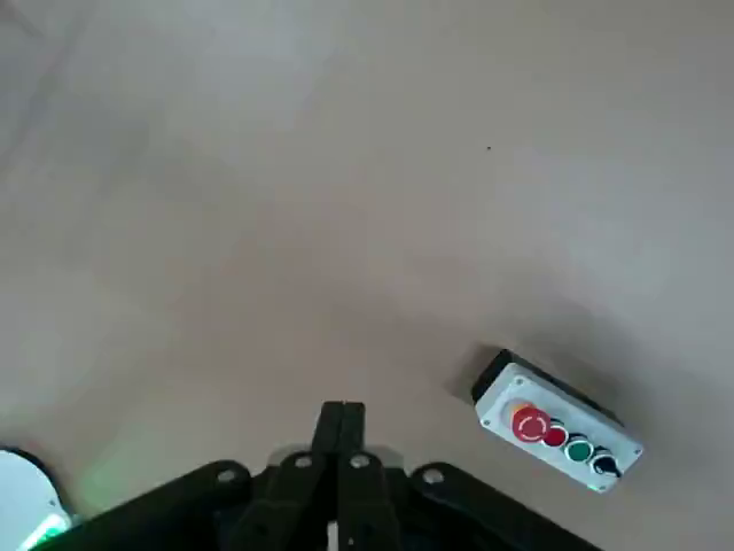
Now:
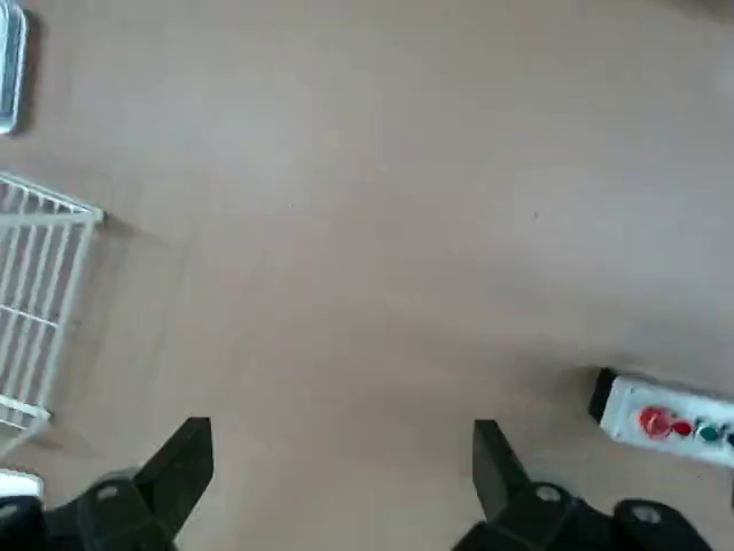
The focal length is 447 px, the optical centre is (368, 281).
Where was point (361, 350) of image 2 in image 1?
[240, 242]
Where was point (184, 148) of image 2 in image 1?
out of view
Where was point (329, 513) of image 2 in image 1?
[160, 410]
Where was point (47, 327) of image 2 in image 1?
out of view
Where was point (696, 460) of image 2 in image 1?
[564, 475]
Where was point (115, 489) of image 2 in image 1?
on the gripper
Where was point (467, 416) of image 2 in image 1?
[338, 354]
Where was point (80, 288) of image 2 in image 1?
out of view
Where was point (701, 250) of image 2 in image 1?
[656, 256]
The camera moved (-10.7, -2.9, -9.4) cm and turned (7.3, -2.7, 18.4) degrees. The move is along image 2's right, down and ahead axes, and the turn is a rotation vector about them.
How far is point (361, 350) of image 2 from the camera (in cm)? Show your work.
Same point in image 1: (240, 242)
Lens distortion: small
Corrected for the turn = (240, 242) rotated by (-7.3, 2.7, -18.4) degrees = (265, 337)
Shift in x = 265 - 361 = -96 px
Pixels from centre = 265 - 368 = -103 px
Depth = (focal length × move right - pixels from centre × move ahead) / shift = (447 × (-10.7) - (-103) × (-9.4)) / (-96) = (-4782.9 - 968.2) / (-96) = -5751.1 / (-96) = 59.9 cm
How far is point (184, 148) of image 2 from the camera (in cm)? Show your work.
Same point in image 1: out of view, so can't triangulate
Estimated depth ≈ 55.5 cm
